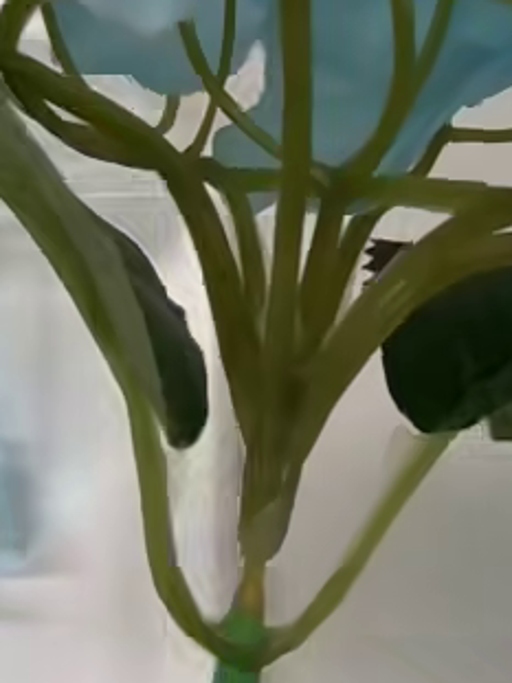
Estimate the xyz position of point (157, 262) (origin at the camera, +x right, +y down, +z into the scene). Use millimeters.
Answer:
(-38, -30, 327)

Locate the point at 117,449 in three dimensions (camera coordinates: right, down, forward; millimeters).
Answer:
(-52, 41, 322)

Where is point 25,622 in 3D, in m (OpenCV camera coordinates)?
(-0.087, 0.106, 0.317)

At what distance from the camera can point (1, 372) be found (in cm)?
32.8

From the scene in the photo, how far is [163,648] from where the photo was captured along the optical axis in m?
0.312

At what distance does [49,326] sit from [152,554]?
9.5 centimetres

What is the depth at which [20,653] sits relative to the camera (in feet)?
1.036

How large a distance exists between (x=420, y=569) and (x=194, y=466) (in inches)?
3.64

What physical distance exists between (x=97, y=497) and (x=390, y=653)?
12.1cm

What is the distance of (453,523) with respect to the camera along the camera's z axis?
0.315 metres

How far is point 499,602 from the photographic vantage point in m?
0.310

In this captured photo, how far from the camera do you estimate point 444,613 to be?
12.27 inches

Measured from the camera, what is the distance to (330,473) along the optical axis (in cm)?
32.0

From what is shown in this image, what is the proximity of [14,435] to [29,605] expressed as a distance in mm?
64

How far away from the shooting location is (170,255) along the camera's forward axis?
0.329 meters

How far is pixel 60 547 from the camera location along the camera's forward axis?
1.047ft

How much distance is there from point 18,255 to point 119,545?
0.389 feet
